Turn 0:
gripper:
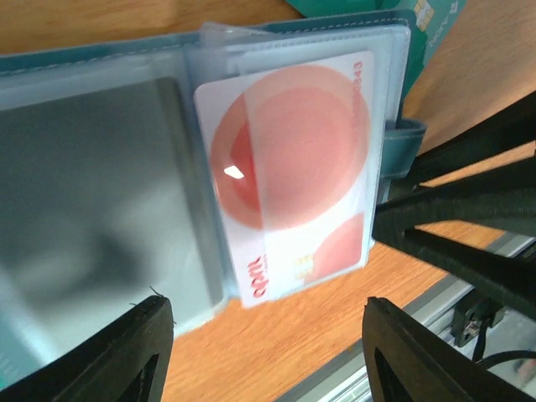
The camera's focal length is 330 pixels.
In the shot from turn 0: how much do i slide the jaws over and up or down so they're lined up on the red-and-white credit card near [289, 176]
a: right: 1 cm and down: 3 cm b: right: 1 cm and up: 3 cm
b
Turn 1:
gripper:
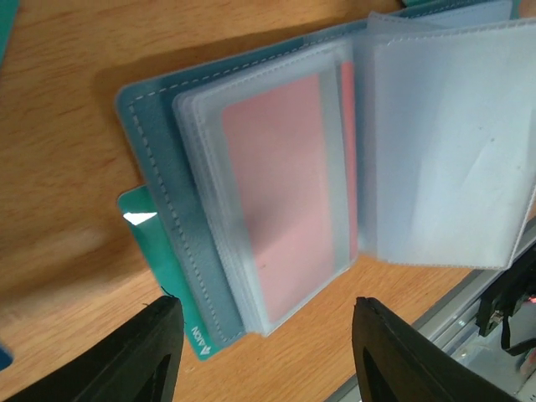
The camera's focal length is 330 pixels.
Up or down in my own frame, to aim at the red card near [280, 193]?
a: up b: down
a
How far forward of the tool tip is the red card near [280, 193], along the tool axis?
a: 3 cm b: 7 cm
a
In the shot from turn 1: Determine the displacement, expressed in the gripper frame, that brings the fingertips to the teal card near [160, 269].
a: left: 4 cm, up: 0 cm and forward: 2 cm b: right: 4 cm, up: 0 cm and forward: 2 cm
a
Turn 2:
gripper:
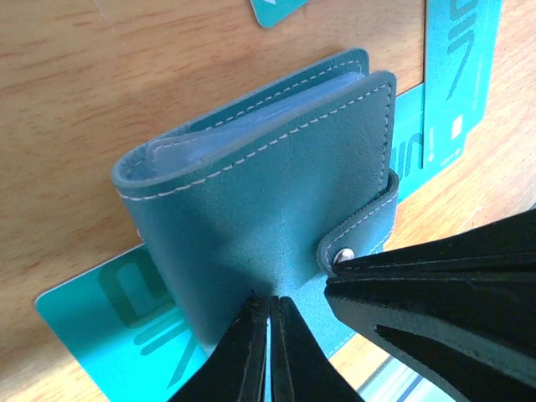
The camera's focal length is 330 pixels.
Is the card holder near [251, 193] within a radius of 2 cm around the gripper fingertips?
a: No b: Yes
a
